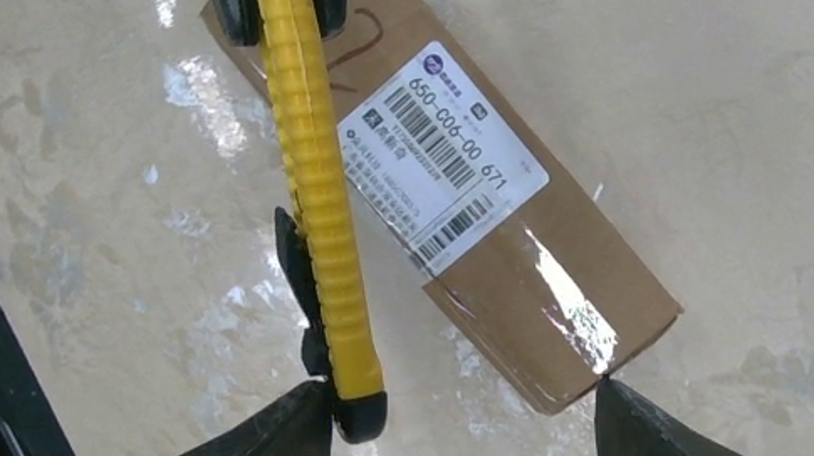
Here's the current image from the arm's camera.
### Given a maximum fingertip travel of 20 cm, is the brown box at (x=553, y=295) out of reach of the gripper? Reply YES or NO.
NO.

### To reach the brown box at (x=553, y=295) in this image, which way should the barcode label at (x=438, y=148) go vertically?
Down.

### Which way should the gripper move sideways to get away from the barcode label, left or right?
Right.

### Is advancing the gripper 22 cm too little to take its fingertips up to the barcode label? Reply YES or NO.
NO.

